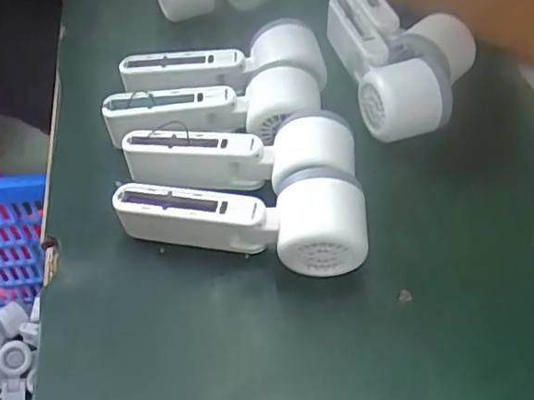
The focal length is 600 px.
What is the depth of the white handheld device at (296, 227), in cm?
39.9
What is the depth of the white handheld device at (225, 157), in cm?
43.6
